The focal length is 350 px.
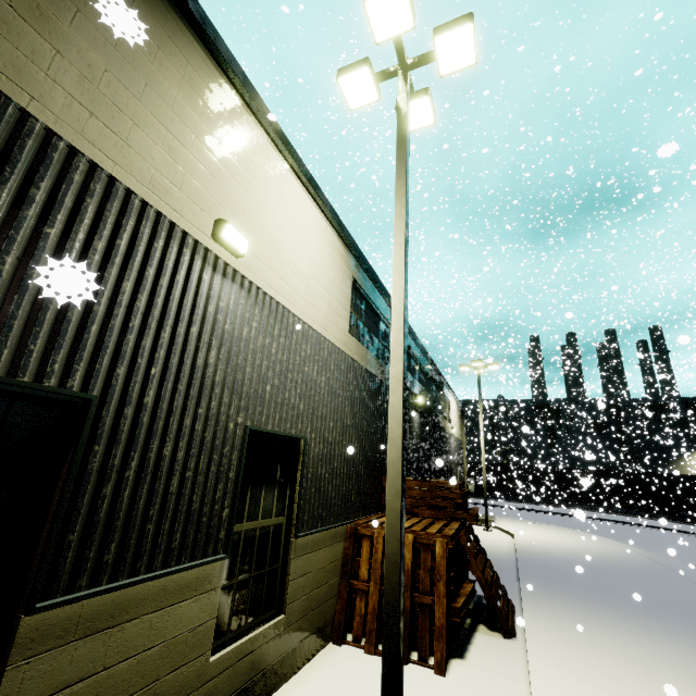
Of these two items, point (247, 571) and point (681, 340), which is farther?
point (247, 571)

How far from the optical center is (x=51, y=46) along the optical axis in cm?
281

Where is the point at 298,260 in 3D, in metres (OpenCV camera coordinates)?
(-0.87, -1.55, 6.14)

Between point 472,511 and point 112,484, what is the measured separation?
8.10 meters

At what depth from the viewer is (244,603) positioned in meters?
4.54

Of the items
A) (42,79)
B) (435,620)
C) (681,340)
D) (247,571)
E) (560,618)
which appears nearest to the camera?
(42,79)

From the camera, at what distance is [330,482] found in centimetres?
662

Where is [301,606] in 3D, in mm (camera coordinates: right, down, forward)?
(-727, 4062, 5473)

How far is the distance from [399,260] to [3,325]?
4.15 meters

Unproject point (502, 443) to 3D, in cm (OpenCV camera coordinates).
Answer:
(2559, 1571, 5747)

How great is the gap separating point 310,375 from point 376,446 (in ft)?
12.6

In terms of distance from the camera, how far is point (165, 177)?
3.73 meters

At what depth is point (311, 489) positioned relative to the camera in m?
5.99

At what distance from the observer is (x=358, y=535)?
7.14 m

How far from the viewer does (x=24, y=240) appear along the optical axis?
256 centimetres

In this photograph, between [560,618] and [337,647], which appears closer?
[337,647]

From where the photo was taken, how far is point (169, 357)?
3.61 m

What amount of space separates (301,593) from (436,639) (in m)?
2.33

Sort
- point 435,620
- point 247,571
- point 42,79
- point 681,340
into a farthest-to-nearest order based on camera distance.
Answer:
point 435,620 → point 247,571 → point 681,340 → point 42,79

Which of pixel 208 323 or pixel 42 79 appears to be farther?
pixel 208 323

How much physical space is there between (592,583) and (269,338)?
38.9 feet

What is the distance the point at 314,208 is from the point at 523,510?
38593 mm

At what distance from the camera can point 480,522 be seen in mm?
22234
